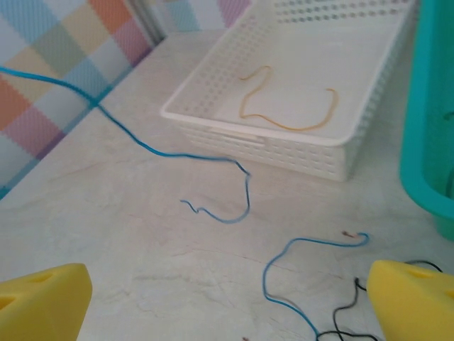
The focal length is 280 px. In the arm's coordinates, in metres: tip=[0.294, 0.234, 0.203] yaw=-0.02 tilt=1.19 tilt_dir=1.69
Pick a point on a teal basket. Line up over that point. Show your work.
Teal basket: pixel (428, 152)
Where the gripper would land: below the image
Gap right in the image ≈ 0.120 m
Gap up in the image ≈ 0.104 m
Image right, in the arm's axes = (cos(yaw), sin(yaw)) = (cos(-0.02), sin(-0.02)) = (1.000, -0.020)
Image up, in the arm's axes = (-sin(yaw), cos(yaw)) = (0.020, 1.000)
Move = gap right × image right + gap up × image up = 0.120 × (1.000, -0.020) + 0.104 × (0.020, 1.000) = (0.122, 0.102) m
Goal = tip + move = (0.294, 0.234) + (0.122, 0.102) = (0.416, 0.336) m
Distance to move = √(0.122² + 0.102²) = 0.159 m
Lined up to begin with (within 0.02 m)? 0.159 ≥ 0.02, so no
